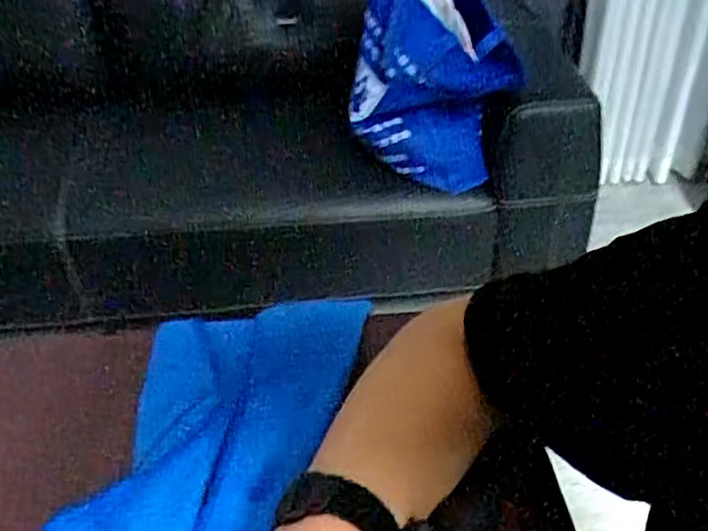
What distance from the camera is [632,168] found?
2.179 metres

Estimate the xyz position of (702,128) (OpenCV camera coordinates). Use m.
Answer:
(1.150, -0.455, 2.149)

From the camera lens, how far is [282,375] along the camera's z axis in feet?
1.547

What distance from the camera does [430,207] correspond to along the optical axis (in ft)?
4.558

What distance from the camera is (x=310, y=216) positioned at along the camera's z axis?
1.363 metres

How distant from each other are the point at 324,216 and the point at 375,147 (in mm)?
169

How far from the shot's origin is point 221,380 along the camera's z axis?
454 millimetres

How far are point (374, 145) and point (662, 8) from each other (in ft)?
3.766

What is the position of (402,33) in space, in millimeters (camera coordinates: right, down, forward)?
(93, -430, 1288)

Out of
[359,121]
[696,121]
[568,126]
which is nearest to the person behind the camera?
[359,121]

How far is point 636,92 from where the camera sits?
6.745 feet

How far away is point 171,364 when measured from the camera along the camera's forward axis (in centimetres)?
45.4

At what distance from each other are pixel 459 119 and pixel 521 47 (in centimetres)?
29.8

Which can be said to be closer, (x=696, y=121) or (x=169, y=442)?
(x=169, y=442)

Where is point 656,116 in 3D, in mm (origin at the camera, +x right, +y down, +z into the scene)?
(979, -485, 2129)

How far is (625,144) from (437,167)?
1.028 meters

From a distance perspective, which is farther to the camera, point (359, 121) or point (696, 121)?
point (696, 121)

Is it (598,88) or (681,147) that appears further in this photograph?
(681,147)

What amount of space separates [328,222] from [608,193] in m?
1.233

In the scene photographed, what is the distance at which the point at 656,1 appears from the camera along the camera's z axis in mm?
1889

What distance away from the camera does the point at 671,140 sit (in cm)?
214.2

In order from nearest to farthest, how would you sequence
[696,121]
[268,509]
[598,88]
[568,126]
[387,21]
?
[268,509], [387,21], [568,126], [598,88], [696,121]

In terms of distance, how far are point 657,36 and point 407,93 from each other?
3.608ft
